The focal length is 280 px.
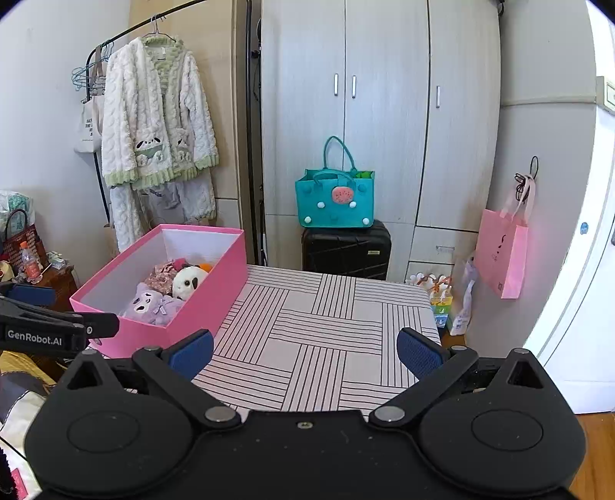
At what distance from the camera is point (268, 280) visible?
0.59 metres

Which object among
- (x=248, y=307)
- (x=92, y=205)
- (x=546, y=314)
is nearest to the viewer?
(x=248, y=307)

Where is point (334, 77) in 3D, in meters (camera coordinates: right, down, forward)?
(0.121, -0.768, 0.973)

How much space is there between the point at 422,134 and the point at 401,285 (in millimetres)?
801

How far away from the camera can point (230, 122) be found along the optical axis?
1217 millimetres

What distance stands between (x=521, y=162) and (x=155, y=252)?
4.053 feet

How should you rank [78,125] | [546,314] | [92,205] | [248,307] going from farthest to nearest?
[92,205] > [78,125] > [546,314] > [248,307]

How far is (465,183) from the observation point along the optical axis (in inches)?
43.24

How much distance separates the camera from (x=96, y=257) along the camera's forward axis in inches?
53.85

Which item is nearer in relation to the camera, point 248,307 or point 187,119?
point 248,307

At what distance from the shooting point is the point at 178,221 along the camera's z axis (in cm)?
159.6

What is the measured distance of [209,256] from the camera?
57.4 centimetres

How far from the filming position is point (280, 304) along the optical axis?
52.1cm

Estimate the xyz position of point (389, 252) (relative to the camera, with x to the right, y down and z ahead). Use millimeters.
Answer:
(336, -58, 1098)

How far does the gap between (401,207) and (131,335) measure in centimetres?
116.8

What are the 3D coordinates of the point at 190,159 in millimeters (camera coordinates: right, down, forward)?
(-511, -484, 1152)

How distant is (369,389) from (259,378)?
152 millimetres

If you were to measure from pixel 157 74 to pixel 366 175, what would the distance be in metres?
0.96

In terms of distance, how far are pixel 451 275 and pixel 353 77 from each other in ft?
3.39

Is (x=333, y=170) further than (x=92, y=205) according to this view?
No

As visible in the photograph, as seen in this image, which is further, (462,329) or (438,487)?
(462,329)

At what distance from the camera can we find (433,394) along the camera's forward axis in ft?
0.20

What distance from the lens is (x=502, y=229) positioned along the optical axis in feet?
2.84
